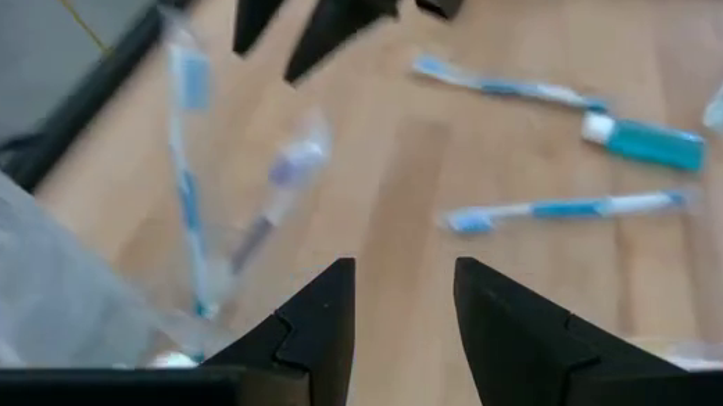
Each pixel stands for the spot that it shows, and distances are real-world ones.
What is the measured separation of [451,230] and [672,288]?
158 millimetres

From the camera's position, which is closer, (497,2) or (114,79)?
(114,79)

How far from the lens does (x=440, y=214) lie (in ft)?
1.186

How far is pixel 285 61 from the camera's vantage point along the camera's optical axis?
18.85 inches

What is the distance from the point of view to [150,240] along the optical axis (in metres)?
0.364

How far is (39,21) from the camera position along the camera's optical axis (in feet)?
6.743

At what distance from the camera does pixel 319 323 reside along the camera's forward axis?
7.2 cm

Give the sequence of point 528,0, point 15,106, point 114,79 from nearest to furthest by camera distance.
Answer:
point 114,79 < point 528,0 < point 15,106

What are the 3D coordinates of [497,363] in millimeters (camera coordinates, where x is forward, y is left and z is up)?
(80, -24, -29)

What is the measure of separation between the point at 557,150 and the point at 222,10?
0.415m

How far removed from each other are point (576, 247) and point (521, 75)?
19.3 centimetres

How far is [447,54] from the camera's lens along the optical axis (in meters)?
0.469

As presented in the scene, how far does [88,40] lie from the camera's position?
1.951 metres

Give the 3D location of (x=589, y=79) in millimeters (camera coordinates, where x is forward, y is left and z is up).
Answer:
(436, -223, 121)

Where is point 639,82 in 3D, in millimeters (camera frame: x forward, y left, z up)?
(430, -269, 117)

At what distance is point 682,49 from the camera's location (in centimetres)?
45.3

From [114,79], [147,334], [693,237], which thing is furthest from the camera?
[114,79]

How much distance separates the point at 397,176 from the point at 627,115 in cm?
22.2

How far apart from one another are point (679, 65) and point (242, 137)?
43.4 cm

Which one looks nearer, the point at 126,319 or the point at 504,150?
the point at 126,319

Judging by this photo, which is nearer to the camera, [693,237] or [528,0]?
[693,237]

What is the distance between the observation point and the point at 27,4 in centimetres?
213.7

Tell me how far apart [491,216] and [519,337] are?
29.2 cm
